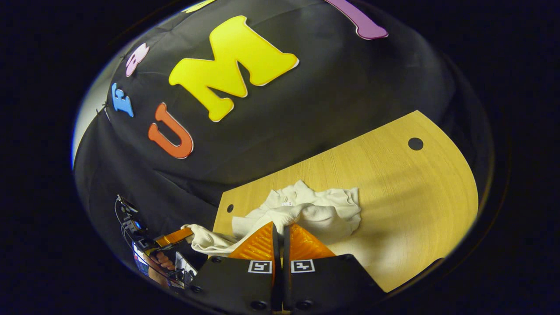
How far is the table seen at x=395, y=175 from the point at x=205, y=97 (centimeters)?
65.4

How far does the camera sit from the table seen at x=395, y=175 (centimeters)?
30.3

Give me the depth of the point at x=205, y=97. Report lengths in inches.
15.3

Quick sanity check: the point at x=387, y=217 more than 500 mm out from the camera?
no

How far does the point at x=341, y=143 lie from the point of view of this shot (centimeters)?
52.3

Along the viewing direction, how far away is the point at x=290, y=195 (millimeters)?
504

